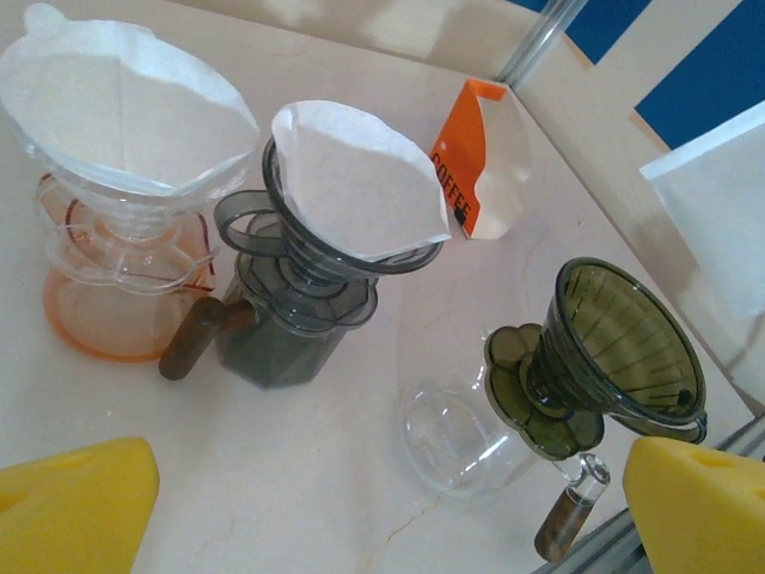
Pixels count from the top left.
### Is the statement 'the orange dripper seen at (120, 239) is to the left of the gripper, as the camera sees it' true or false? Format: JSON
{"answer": "true"}

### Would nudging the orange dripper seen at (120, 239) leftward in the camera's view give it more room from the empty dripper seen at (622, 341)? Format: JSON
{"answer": "yes"}

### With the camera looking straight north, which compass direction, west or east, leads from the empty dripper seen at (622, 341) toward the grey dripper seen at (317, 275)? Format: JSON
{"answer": "west"}

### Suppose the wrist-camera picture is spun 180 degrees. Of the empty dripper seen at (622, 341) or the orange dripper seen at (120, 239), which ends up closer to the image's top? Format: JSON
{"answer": "the empty dripper"}

